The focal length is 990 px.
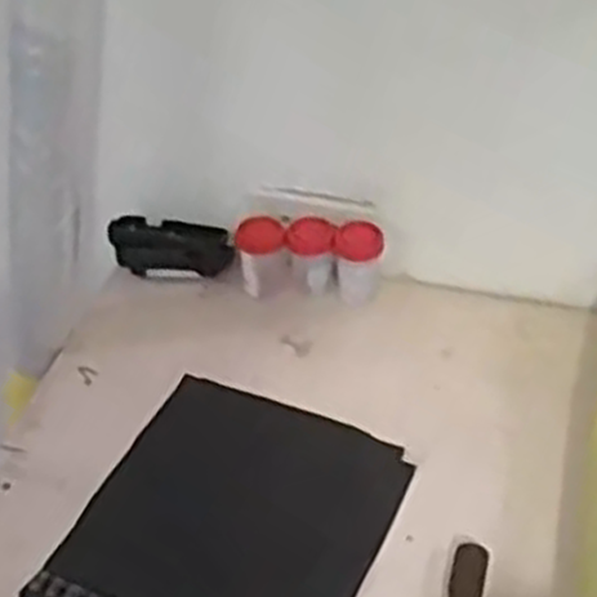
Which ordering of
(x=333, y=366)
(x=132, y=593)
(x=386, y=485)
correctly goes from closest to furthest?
(x=132, y=593) < (x=386, y=485) < (x=333, y=366)

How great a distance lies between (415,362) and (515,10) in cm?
29.9

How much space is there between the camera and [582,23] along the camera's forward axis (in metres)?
0.744

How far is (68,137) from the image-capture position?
30.29 inches

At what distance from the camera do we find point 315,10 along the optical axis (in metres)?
0.817

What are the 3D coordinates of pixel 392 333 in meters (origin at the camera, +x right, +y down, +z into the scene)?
(0.084, 0.031, 0.891)

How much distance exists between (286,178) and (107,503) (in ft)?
1.099

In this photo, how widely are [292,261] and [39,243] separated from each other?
0.753ft

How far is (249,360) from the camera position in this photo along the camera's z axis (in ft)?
2.827

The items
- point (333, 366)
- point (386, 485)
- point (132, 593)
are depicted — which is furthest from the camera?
point (333, 366)

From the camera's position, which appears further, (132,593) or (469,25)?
(469,25)

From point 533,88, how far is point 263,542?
41.0cm

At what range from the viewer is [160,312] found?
92.4 centimetres

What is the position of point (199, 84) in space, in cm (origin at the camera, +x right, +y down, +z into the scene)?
(-8.7, -18.8, 87.5)

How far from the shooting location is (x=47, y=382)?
859 mm

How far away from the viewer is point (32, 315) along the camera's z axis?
34.13 inches

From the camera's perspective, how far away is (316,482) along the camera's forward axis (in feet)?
2.487

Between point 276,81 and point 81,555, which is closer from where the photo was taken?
point 81,555

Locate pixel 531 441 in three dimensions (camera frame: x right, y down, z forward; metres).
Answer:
(0.185, 0.114, 0.794)

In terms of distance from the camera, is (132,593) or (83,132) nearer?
(132,593)

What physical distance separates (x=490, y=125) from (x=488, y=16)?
93 millimetres

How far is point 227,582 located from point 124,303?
335mm

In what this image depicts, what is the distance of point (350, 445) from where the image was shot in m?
0.789
